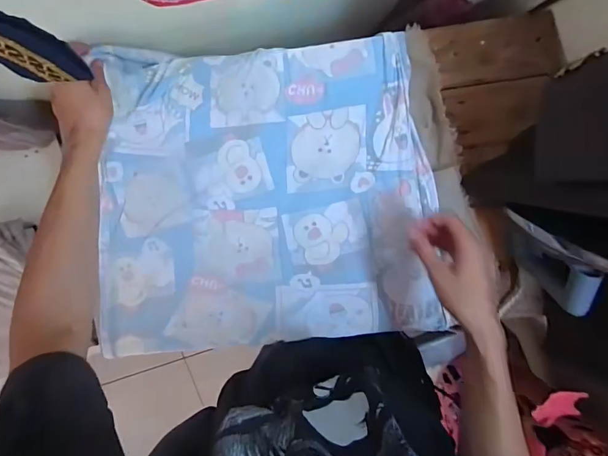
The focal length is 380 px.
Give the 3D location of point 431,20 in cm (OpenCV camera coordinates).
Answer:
(23.4, -38.5, 71.2)

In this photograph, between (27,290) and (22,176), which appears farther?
(22,176)

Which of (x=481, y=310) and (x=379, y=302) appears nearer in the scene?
(x=481, y=310)

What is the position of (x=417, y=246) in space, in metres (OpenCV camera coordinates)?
(0.143, 0.022, 0.513)

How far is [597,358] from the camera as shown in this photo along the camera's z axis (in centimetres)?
71.2

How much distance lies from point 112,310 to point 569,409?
76.4cm

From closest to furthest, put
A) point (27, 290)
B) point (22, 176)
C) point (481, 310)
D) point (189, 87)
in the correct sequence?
point (27, 290), point (481, 310), point (189, 87), point (22, 176)

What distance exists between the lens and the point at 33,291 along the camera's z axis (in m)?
0.375

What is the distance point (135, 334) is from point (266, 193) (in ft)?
1.110

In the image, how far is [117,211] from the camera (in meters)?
0.629

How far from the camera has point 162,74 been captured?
58.6 centimetres

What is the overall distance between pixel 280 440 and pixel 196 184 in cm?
39.8

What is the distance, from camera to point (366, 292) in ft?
2.115

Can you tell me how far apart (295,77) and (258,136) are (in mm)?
109

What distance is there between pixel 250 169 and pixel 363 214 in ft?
0.649

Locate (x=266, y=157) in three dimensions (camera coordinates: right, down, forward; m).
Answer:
(-0.064, -0.116, 0.618)

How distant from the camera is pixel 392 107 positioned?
59.6 centimetres

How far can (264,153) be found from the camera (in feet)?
2.024

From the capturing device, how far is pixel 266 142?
2.009 ft

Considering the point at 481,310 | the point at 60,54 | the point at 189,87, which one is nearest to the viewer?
the point at 60,54

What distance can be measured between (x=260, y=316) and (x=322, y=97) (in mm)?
373

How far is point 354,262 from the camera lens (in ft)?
2.109
